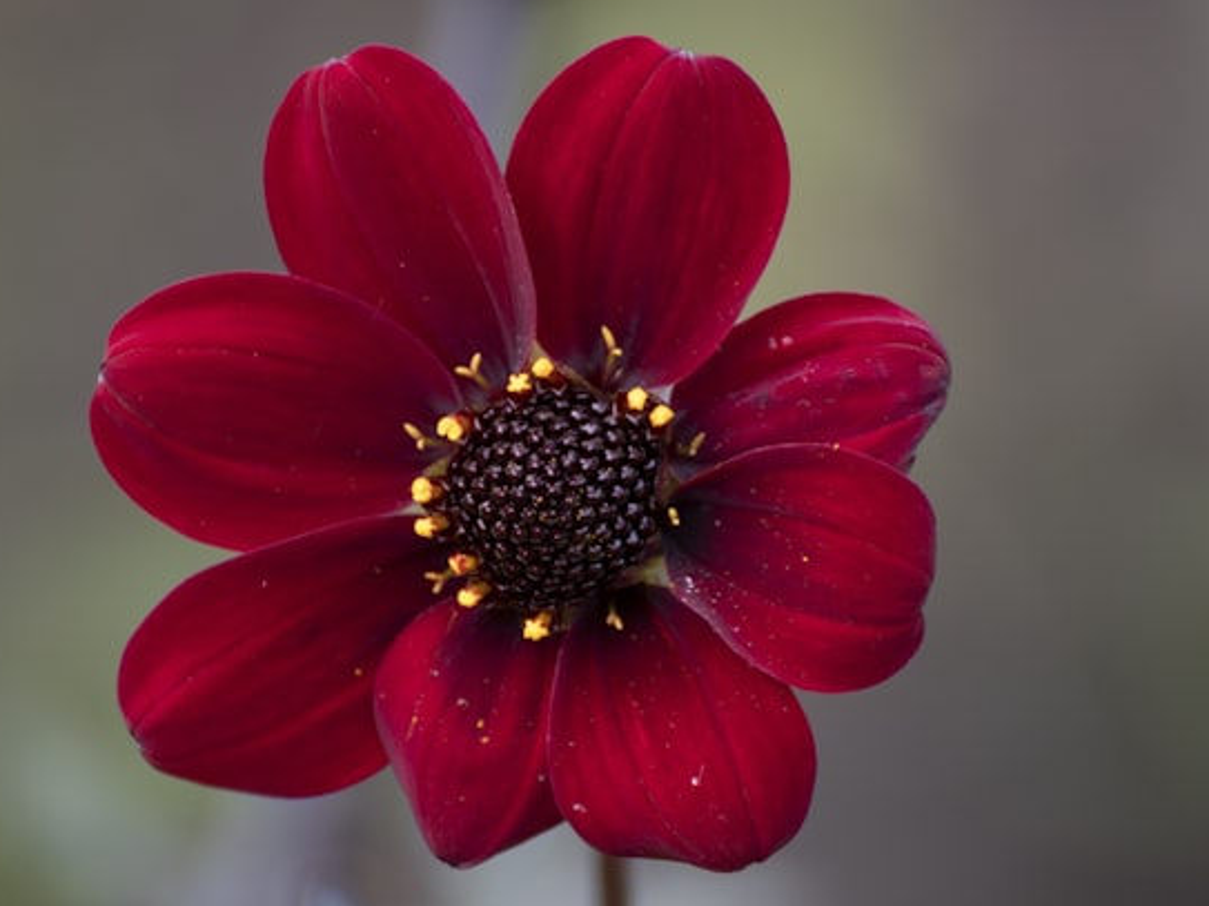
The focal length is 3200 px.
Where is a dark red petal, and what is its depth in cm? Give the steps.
Pixel: (263, 406)
Edges: (90, 410), (455, 406)
Size in the image = √((455 − 90)² + (410 − 406)²) = 365 px
Physical size ≈ 2.8 cm
Distance = focal length × physical size / size in the image = 3200 × 2.8 / 365 = 24.5 cm
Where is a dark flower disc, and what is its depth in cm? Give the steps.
Pixel: (553, 495)
Edges: (502, 599), (602, 397)
Size in the image = √((602 − 502)² + (599 − 397)²) = 225 px
Physical size ≈ 1.8 cm
Distance = focal length × physical size / size in the image = 3200 × 1.8 / 225 = 25.6 cm
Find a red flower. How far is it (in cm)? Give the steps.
Pixel: (526, 466)
Edges: (139, 306), (920, 639)
Size in the image = √((920 − 139)² + (639 − 306)²) = 849 px
Physical size ≈ 6.4 cm
Distance = focal length × physical size / size in the image = 3200 × 6.4 / 849 = 24.1 cm
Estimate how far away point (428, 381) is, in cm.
24.9
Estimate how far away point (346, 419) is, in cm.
24.8
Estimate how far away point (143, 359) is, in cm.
23.5
